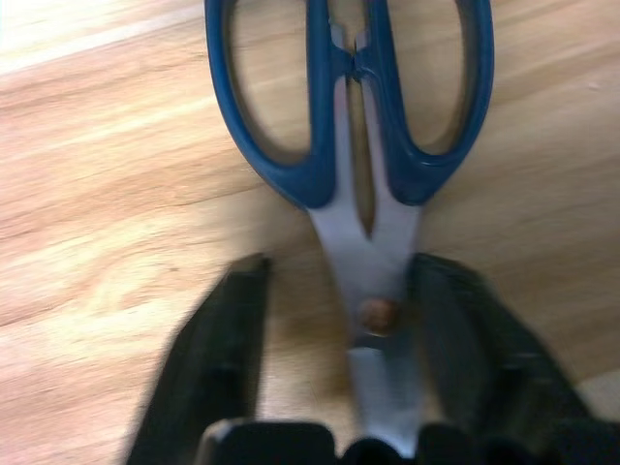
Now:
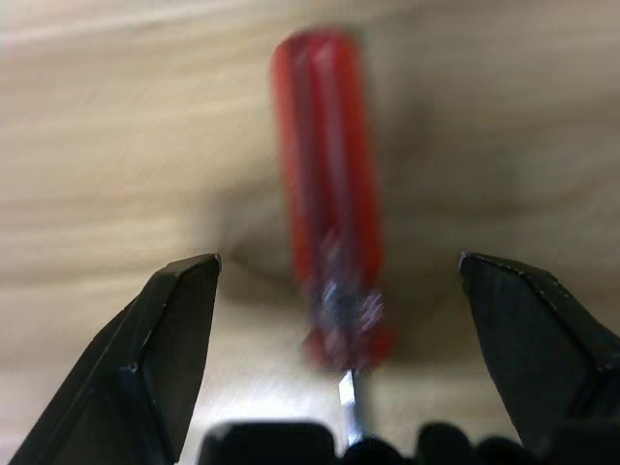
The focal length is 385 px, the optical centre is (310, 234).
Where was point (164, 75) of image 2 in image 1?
out of view
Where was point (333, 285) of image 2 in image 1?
moved
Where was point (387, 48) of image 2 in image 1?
out of view
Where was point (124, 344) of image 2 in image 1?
on the gripper
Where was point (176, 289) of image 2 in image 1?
on the gripper
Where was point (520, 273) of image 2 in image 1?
on the gripper
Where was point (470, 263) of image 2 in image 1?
on the gripper
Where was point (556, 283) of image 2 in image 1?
on the gripper
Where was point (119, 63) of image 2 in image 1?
out of view
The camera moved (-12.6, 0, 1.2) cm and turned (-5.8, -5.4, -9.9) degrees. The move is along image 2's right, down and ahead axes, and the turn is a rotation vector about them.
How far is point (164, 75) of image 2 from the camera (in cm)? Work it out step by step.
Match in image 1: out of view, so can't triangulate
Estimated depth ≈ 11.5 cm
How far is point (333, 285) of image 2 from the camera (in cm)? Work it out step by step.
Match in image 1: it moved, so can't triangulate
Estimated depth ≈ 9.2 cm
